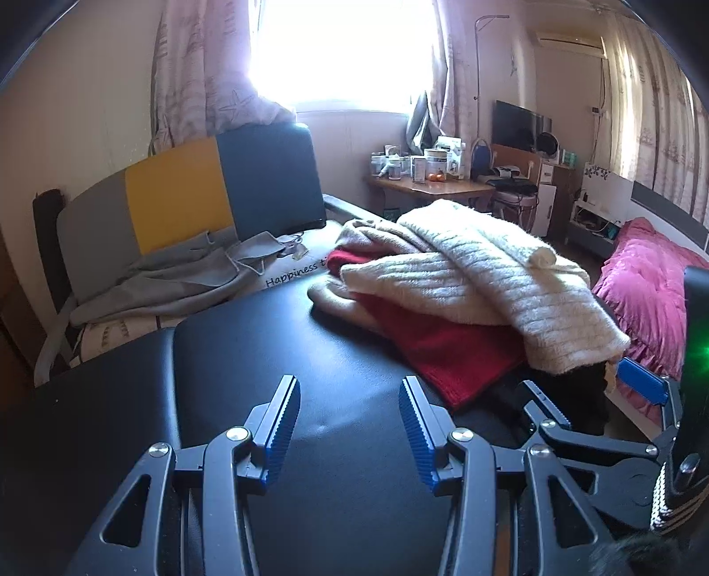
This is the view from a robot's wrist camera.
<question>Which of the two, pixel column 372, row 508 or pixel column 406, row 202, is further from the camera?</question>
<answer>pixel column 406, row 202</answer>
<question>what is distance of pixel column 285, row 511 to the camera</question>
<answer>approx. 22.6 cm</answer>
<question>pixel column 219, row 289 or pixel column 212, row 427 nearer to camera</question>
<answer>pixel column 212, row 427</answer>
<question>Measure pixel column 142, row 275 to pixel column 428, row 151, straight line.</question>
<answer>approx. 147.6 cm</answer>
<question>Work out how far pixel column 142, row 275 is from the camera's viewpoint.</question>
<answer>approx. 69.5 cm</answer>
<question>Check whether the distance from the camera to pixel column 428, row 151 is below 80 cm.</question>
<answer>no</answer>
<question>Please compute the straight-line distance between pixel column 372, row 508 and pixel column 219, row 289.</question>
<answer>approx. 67.7 cm</answer>
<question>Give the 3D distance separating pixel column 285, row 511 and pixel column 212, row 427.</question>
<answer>approx. 15.4 cm</answer>
